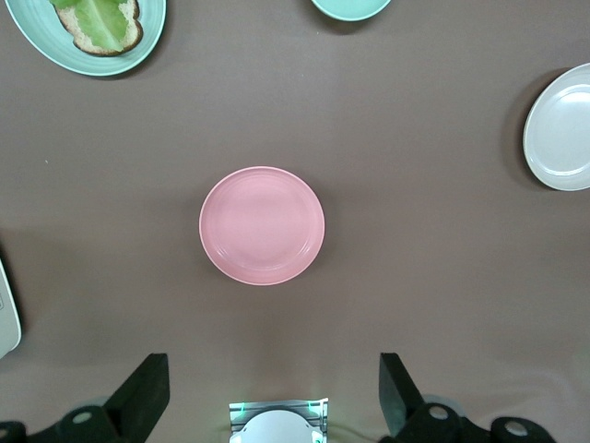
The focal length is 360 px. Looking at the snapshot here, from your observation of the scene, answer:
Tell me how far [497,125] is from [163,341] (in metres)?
0.677

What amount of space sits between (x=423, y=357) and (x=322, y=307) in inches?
9.24

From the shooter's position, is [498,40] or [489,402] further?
[489,402]

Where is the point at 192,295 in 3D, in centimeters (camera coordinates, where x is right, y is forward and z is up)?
(-18.4, 62.0, -12.2)

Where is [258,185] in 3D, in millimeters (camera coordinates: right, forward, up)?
(-62, 567, 64)

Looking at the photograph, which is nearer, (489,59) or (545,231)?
(489,59)

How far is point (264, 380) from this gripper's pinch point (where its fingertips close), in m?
0.573

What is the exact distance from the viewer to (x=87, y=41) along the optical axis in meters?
0.473

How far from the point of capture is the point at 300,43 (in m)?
0.514

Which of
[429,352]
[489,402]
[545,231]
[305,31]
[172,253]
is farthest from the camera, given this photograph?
[489,402]

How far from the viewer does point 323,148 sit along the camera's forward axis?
562mm

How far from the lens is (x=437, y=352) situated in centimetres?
69.3

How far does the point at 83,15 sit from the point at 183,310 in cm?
45.9

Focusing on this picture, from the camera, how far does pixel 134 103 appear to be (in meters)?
0.521

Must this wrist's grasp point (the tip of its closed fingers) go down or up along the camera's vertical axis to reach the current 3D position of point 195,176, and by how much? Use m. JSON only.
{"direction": "up", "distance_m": 0.139}

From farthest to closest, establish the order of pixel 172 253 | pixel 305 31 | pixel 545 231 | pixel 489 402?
pixel 489 402 → pixel 545 231 → pixel 172 253 → pixel 305 31

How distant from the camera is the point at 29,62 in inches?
19.46

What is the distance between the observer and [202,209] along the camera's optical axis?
1.809 feet

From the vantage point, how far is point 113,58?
49.5 centimetres

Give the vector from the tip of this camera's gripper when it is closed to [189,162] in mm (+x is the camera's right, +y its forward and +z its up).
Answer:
(-158, 389, 159)

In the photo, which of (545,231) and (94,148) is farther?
(545,231)

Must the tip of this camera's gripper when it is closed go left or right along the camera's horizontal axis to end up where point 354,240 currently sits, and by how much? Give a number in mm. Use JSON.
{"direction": "right", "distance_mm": 107}

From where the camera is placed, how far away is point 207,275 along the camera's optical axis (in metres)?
0.611

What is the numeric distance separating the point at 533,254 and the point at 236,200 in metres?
0.540

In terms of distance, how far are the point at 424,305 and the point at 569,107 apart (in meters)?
0.401

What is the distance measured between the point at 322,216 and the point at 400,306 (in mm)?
239

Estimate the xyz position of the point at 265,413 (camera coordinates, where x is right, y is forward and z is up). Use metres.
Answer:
(-0.063, 0.696, -0.369)
